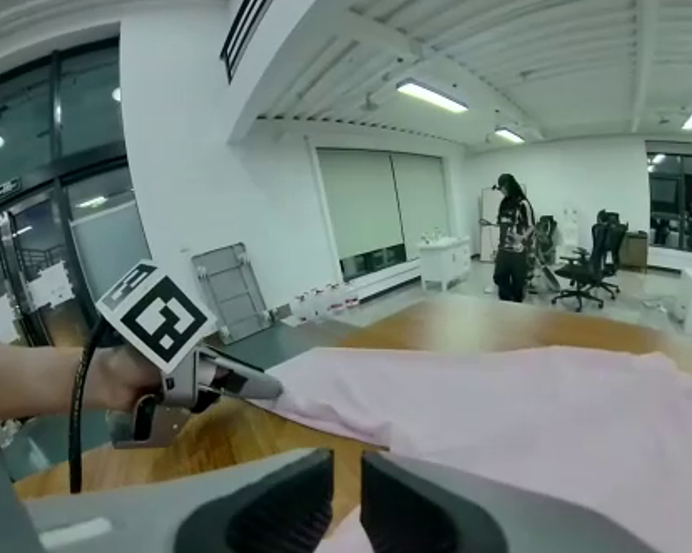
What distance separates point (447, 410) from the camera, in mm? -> Point (447, 410) sits about 200 mm away.
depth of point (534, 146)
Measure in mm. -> About 4649 mm.
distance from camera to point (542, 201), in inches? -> Estimated at 189.6 in.
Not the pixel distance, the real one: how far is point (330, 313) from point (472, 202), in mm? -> It comes to 4959 mm.
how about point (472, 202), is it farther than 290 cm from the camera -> yes
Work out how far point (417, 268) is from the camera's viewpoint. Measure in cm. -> 497.6 cm from the camera.
